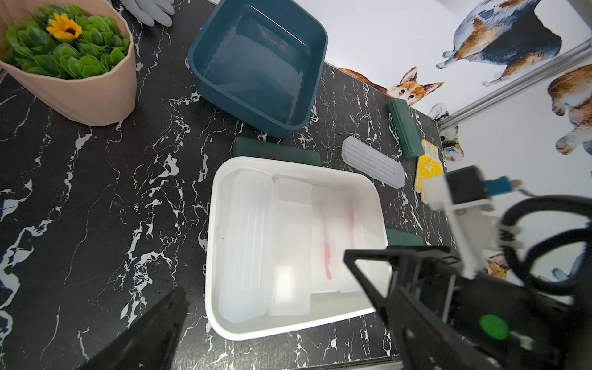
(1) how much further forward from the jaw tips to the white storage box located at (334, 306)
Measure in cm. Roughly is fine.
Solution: 17 cm
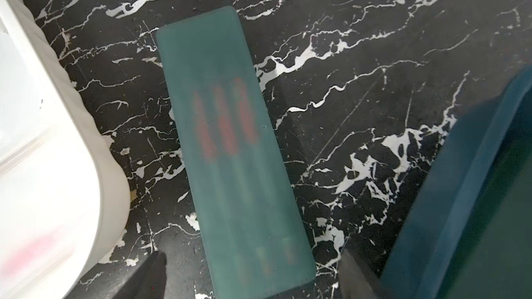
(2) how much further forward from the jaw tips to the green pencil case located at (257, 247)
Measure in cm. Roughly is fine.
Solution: 5 cm
